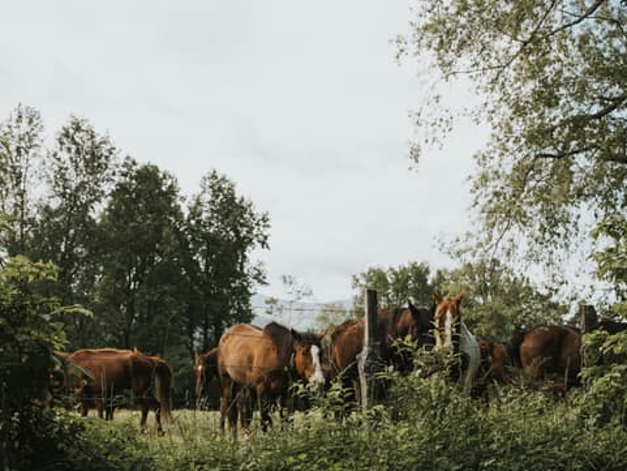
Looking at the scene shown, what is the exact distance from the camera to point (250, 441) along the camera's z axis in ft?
20.7

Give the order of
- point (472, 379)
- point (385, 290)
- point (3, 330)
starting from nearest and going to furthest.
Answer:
point (3, 330)
point (472, 379)
point (385, 290)

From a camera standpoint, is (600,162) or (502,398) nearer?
(502,398)

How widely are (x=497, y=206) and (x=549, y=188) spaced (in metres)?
1.39

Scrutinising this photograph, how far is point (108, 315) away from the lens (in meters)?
35.8

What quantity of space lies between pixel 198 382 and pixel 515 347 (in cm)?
671

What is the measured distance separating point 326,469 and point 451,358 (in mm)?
1881

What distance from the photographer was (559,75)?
18.2m

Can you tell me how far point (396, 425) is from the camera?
6728 mm

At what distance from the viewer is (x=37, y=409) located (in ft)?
17.1

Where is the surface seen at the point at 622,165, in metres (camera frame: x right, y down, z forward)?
(7.72, -1.76, 18.16)

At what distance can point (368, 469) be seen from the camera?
586 centimetres

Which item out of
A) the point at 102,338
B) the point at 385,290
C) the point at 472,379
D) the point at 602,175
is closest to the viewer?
the point at 472,379

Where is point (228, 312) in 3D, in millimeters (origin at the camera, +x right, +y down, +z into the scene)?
(-5204, 4716, 43526)

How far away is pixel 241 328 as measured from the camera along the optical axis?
41.2 ft

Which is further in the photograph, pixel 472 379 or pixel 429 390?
pixel 472 379

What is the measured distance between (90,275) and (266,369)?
28.0 meters

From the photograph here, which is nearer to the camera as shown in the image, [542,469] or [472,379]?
[542,469]

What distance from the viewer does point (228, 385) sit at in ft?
41.6

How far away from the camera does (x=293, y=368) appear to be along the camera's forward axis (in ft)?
32.9

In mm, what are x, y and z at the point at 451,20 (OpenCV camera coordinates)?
(3454, -5389, 17952)

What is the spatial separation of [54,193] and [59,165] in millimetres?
1527

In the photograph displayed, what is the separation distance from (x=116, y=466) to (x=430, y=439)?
279cm
